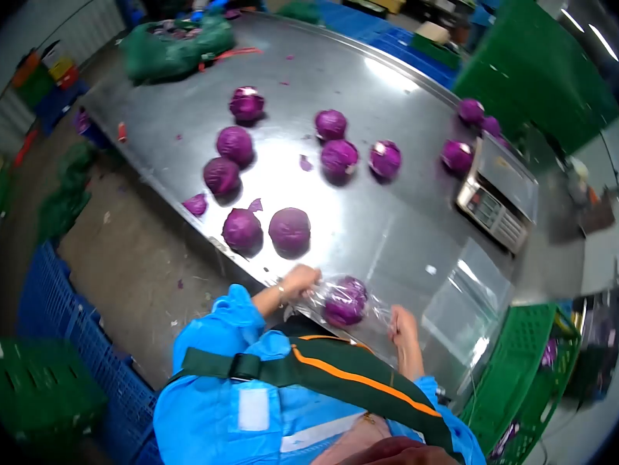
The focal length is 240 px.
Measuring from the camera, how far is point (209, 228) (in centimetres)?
62.5

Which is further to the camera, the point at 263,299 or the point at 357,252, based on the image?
the point at 357,252

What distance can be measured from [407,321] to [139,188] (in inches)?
81.16

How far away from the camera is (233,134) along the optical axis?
2.037ft

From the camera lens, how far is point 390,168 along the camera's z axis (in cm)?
64.1

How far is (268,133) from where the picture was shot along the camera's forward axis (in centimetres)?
74.0

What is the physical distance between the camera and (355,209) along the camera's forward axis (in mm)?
701

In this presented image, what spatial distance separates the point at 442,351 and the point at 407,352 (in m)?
0.263

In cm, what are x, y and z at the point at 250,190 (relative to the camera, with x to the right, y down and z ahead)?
(-18.3, -13.0, 71.7)

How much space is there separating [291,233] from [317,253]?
124 millimetres

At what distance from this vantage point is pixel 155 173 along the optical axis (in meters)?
0.685

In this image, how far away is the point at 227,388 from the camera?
17.8cm

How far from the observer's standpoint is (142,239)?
4.822ft

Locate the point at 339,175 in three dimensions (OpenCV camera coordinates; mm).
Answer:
(90, -173, 705)

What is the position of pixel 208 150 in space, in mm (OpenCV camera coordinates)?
(-340, -274, 718)

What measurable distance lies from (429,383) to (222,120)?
983 mm

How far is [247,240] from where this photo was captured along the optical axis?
1.868ft

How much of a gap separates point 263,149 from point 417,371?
747 millimetres

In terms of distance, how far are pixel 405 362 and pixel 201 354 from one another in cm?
40.6
